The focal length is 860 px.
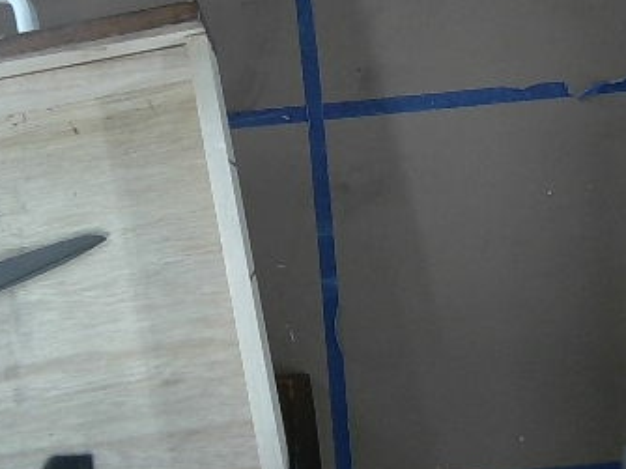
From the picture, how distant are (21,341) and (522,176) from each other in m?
0.301

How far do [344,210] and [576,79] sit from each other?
161 millimetres

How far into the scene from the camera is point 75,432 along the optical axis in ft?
1.353

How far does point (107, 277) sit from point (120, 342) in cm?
3.1

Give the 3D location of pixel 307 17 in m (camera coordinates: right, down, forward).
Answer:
(-0.003, -0.129, 0.507)

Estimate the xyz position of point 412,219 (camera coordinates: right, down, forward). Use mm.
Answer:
(60, -9, 529)

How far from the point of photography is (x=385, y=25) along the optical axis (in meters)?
0.509

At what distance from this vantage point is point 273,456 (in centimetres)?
37.4

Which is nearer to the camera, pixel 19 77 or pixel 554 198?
pixel 19 77

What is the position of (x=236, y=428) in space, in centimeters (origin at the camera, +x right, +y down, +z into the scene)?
(-3.6, 9.0, 41.2)

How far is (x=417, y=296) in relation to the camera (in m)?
0.537

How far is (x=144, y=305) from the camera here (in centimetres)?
41.0

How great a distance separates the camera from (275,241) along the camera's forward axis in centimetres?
52.9

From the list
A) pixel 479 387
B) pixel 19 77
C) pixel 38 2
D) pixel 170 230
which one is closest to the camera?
pixel 19 77

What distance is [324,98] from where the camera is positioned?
515 millimetres

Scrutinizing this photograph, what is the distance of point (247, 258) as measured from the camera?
1.239 feet

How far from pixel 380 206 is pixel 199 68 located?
0.190 metres

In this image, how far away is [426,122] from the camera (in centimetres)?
51.9

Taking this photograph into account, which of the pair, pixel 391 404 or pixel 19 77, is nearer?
pixel 19 77

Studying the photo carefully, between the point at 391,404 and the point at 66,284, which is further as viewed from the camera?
the point at 391,404

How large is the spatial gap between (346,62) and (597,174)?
0.548 feet

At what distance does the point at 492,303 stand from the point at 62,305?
262 mm

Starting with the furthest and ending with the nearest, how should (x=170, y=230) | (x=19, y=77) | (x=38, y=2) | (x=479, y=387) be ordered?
(x=479, y=387), (x=38, y=2), (x=170, y=230), (x=19, y=77)
